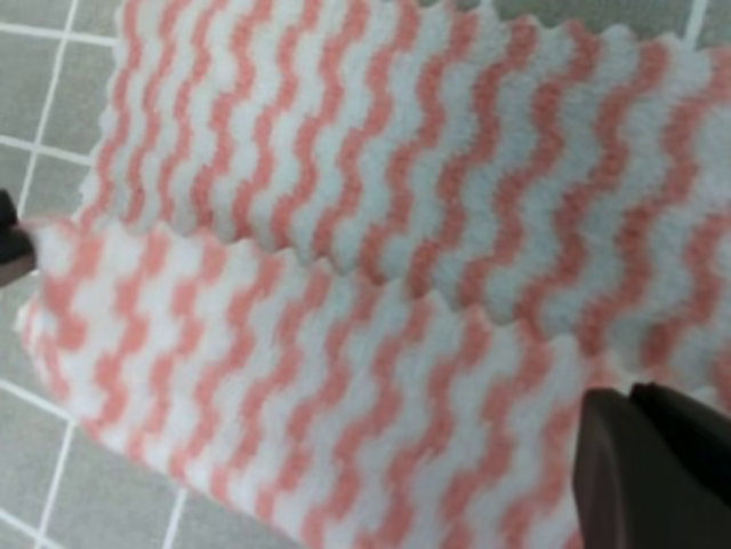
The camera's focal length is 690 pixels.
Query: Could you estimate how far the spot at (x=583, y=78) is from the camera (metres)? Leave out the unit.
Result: 0.154
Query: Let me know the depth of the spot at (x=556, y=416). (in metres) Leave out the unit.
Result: 0.143
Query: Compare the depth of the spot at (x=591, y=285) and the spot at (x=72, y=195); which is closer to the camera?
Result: spot at (x=591, y=285)
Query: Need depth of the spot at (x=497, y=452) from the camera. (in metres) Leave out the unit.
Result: 0.150
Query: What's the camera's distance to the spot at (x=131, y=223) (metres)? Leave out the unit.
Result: 0.210
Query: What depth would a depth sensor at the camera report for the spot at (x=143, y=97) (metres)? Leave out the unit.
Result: 0.215
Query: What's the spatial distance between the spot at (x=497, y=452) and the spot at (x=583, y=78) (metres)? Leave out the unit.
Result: 0.084
